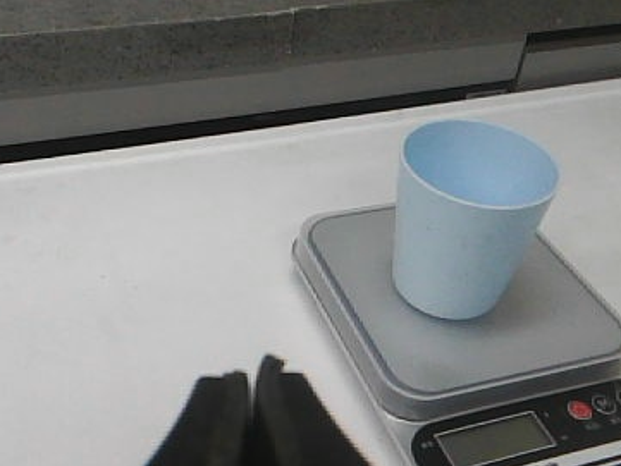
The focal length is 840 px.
**Question:** Please verify whether the lens is less than 35cm from pixel (589, 312).
[A] No [B] Yes
**Answer:** [A]

**Question:** I'm trying to tell which is farther from the camera, pixel (233, 416) or pixel (217, 131).
[A] pixel (233, 416) [B] pixel (217, 131)
**Answer:** [B]

**Question:** distance from camera to pixel (393, 389)?
[A] 41cm [B] 79cm
**Answer:** [A]

**Question:** Pixel (589, 312) and pixel (217, 131): distance?
[A] 16cm [B] 4cm [C] 31cm [D] 8cm
**Answer:** [C]

**Question:** Where along the depth axis is pixel (602, 279), counting from the camera?
[A] 55cm [B] 32cm
**Answer:** [A]

